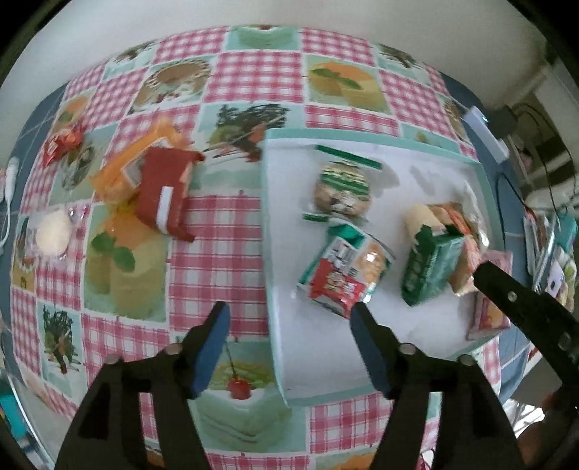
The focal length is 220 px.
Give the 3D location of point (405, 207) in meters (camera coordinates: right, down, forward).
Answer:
(0.121, -0.042, 0.206)

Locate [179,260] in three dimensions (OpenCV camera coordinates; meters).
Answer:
(-0.095, 0.010, 0.178)

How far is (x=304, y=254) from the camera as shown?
0.186 m

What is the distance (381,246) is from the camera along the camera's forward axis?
0.167 m

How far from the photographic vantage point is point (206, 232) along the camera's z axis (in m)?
0.185

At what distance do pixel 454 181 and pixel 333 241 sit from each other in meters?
0.214

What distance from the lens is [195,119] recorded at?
0.674 feet

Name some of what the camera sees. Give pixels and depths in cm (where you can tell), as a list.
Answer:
- dark red packet [165,195]: 15.2 cm
- round cookie pack [342,188]: 17.9 cm
- small red candy [63,143]
- green packet [430,267]: 14.9 cm
- orange wrapper [122,169]: 14.9 cm
- red-and-green snack pack [344,274]: 15.9 cm

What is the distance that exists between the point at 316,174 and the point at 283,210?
0.048m

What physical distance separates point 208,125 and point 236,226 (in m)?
0.123

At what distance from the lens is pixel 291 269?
0.601ft

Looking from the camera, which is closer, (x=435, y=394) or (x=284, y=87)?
(x=435, y=394)

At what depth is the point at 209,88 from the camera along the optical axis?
0.704 ft

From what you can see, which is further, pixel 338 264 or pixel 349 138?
pixel 349 138

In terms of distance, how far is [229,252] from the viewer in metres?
0.184

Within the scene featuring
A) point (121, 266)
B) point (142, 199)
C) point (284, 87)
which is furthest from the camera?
point (284, 87)

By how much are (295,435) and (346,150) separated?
0.913ft

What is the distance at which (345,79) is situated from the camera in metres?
0.237
